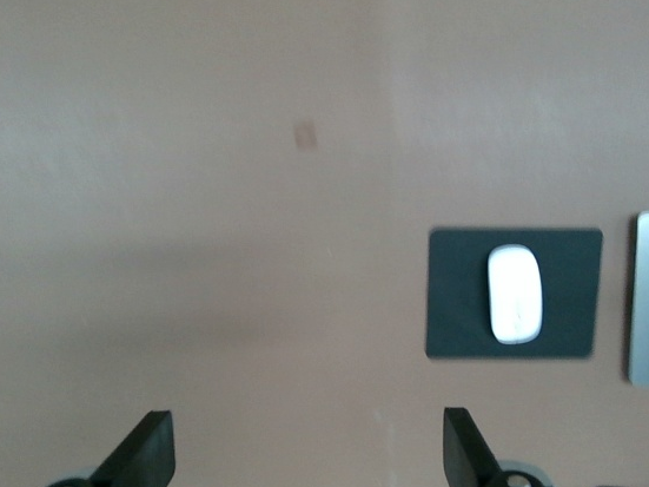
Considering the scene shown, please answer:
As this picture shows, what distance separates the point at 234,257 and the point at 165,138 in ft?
0.523

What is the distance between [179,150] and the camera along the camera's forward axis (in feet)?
1.754

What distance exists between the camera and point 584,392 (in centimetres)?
55.9

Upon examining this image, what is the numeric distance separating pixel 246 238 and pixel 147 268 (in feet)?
0.417

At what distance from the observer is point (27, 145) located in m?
0.540

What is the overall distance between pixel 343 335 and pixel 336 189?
0.179 meters

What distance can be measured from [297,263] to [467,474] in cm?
43.9

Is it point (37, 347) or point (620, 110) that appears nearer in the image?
point (620, 110)

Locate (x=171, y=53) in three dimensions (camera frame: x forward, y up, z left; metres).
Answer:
(0.517, 0.214, 0.172)

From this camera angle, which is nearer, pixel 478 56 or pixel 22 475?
pixel 478 56

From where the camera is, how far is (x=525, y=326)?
0.537 m

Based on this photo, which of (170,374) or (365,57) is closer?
(365,57)

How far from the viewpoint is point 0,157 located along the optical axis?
0.543 m

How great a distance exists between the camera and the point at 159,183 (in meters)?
0.542

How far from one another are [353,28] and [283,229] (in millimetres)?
239

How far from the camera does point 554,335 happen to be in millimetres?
548

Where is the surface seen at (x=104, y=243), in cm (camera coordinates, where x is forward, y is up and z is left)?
(55.6, 0.0, 26.5)

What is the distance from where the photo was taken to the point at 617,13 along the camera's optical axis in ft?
1.610

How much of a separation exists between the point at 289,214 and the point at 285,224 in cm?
1.3

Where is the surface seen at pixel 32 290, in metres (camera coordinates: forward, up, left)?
(0.568, -0.058, 0.359)

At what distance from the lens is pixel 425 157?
0.525m
